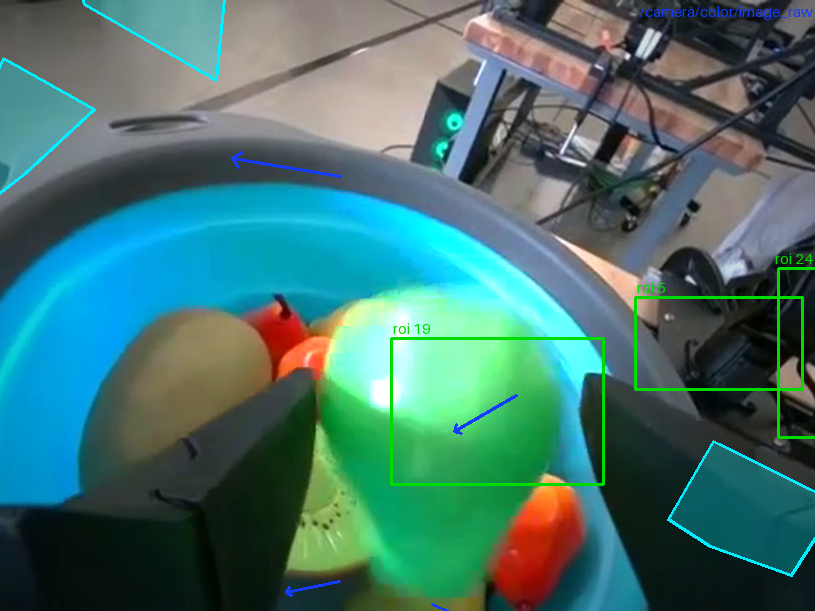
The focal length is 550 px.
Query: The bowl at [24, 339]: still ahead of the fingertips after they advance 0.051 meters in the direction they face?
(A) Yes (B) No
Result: B
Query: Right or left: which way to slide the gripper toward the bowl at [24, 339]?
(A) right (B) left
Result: B
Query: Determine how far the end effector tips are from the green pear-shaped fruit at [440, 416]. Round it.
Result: 0.01 meters
